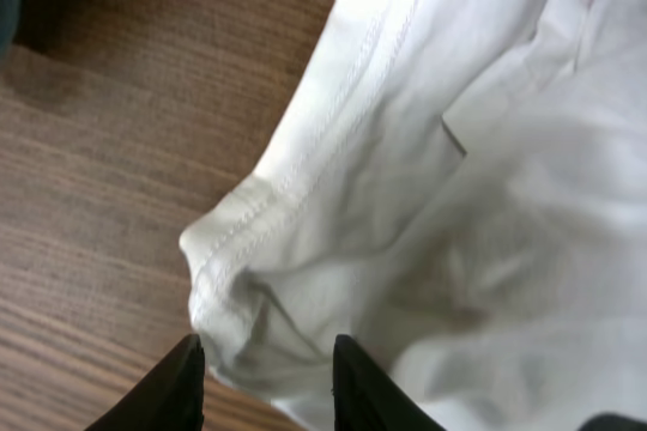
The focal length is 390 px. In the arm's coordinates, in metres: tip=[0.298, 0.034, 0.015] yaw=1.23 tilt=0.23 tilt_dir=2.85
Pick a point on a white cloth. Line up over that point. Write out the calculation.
White cloth: pixel (431, 228)
Going straight down, the gripper lands at: (269, 304)
Offset right in the image ≈ 0.049 m
Offset up in the image ≈ 0.025 m
Image right, in the arm's axes = (cos(yaw), sin(yaw)) = (cos(1.23), sin(1.23)) = (0.334, 0.942)
Image up, in the arm's axes = (-sin(yaw), cos(yaw)) = (-0.942, 0.334)
Move = offset right × image right + offset up × image up = 0.049 × (0.334, 0.942) + 0.025 × (-0.942, 0.334) = (-0.007, 0.055) m
Target = tip + move = (0.298, 0.034) + (-0.007, 0.055) = (0.291, 0.089) m
Length of the move = √((-0.007)² + 0.055²) = 0.055 m
Already lined up (within 0.02 m)? 0.055 ≥ 0.02, so no
